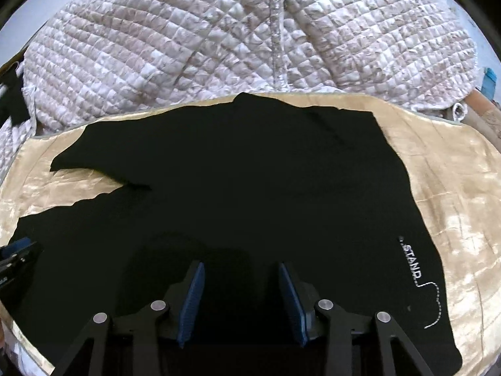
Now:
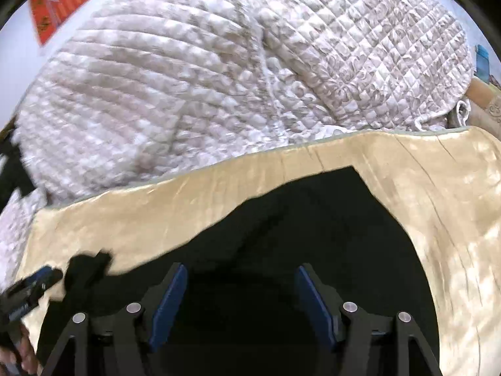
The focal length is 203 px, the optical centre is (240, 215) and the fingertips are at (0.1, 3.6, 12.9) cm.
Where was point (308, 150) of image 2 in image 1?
[309, 98]
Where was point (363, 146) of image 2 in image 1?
[360, 104]
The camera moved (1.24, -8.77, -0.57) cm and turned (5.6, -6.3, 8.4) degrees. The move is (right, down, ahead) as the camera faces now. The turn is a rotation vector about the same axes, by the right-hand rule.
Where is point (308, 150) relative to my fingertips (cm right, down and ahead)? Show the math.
Match in image 1: (309, 98)
Lens distortion: too large to triangulate
Estimated depth ~ 30.6 cm
Right of the camera ~ 11.2 cm
Down from the camera ~ -10.6 cm
From the fingertips = (right, down, depth) - fingertips = (11.2, -10.6, 30.6) - (0.1, 3.6, 12.9) = (11.1, -14.2, 17.7) cm
Is that point where the fingertips would close? no
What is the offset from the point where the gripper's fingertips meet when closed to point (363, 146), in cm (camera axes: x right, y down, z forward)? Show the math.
Match in image 1: (360, 104)
Lens distortion: too large to triangulate
Estimated depth ~ 25.8 cm
Right of the camera ~ 19.0 cm
Down from the camera ~ -10.6 cm
From the fingertips = (right, down, depth) - fingertips = (19.0, -10.6, 25.8) - (0.1, 3.6, 12.9) = (18.9, -14.2, 12.9) cm
Is that point where the fingertips would close? no
